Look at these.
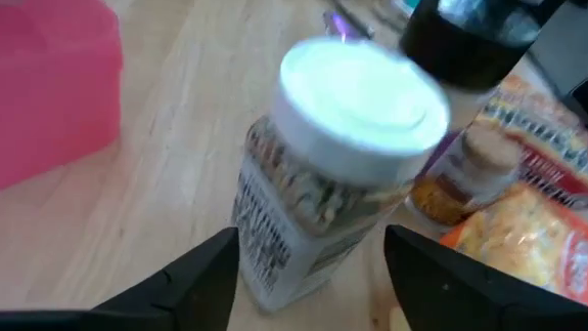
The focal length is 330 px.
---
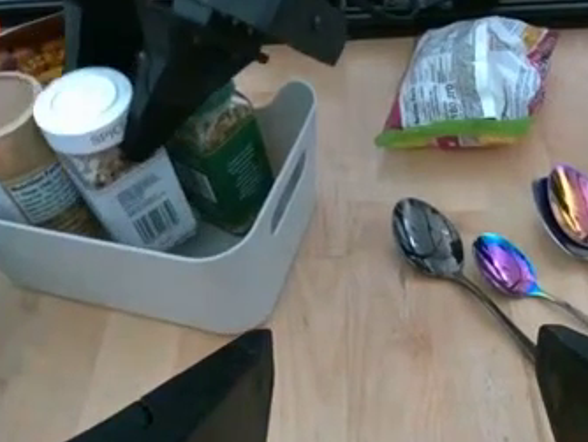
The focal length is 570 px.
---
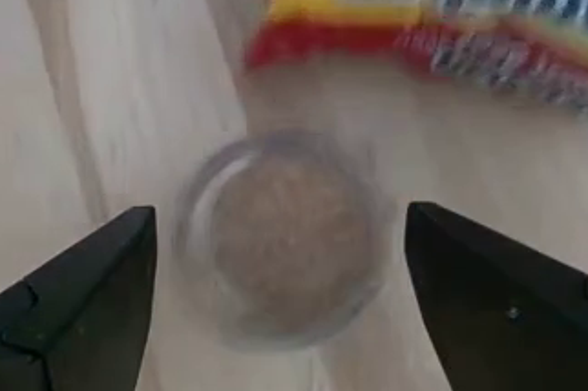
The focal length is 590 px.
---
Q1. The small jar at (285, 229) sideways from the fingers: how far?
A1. Right 7 mm.

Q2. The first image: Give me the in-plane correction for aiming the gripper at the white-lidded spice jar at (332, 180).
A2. Right 4 mm, then up 25 mm.

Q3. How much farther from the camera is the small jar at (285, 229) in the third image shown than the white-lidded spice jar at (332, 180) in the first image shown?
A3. 72 mm.

